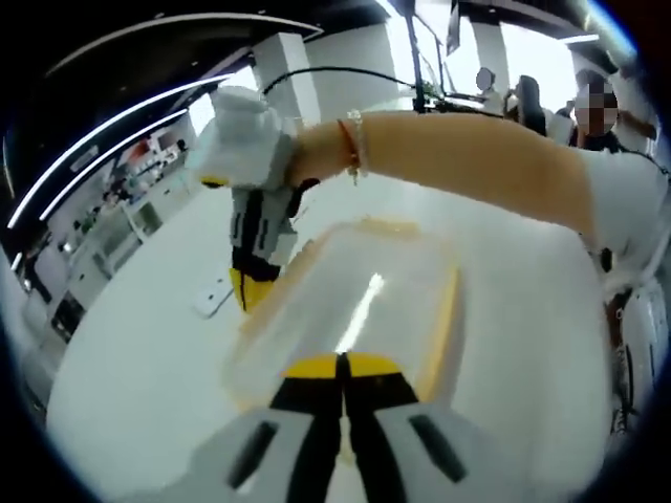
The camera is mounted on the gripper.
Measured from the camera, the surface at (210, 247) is 17 in away.
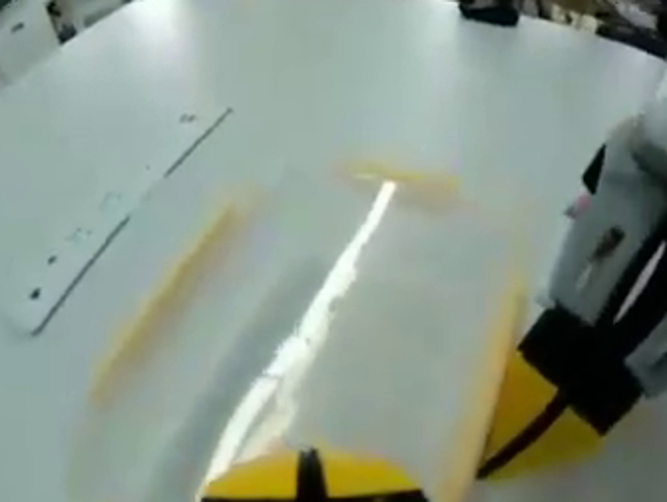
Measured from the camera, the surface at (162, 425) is 8 in away.
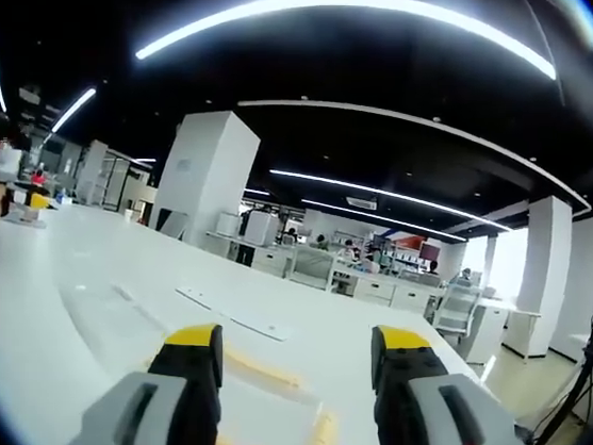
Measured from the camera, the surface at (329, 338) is 18 in away.
